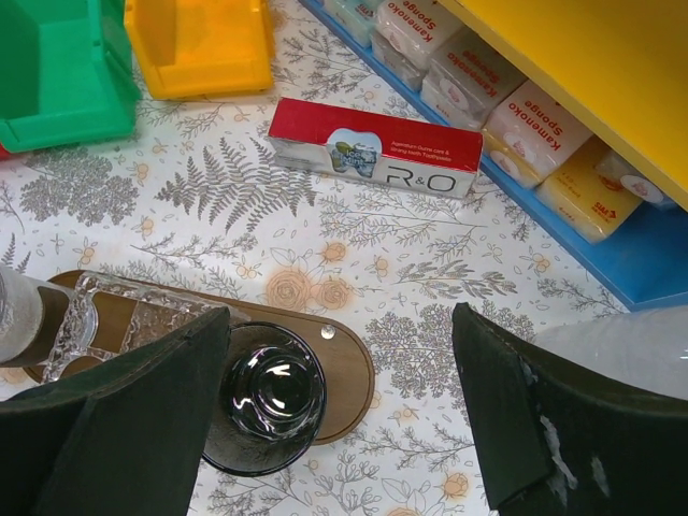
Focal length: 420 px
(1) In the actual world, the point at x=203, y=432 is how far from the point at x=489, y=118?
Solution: Roughly 33.3 cm
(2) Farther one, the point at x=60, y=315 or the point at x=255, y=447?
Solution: The point at x=60, y=315
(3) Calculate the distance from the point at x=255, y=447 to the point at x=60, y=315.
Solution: Roughly 18.1 cm
